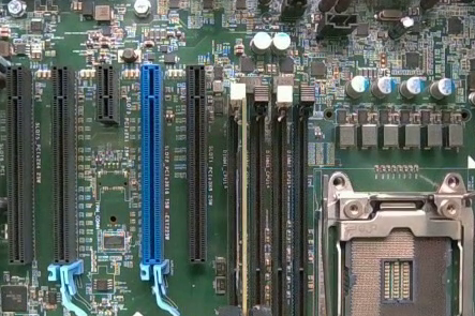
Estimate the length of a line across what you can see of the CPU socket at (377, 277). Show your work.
Real size ≈ 7.6 cm
Opposite edges: (318, 277), (473, 279)
Apparent size = √((473 − 318)² + (279 − 277)²) = 155 px
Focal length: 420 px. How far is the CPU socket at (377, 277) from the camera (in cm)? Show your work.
Depth = focal length × real size ÷ apparent size = 420 × 7.6 ÷ 155 = 20.6 cm
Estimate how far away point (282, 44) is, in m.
0.194
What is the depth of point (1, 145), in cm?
19.9
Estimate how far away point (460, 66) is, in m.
0.204
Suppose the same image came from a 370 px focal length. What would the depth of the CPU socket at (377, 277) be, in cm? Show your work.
Depth = focal length × real size ÷ apparent size = 370 × 7.6 ÷ 155 = 18.1 cm
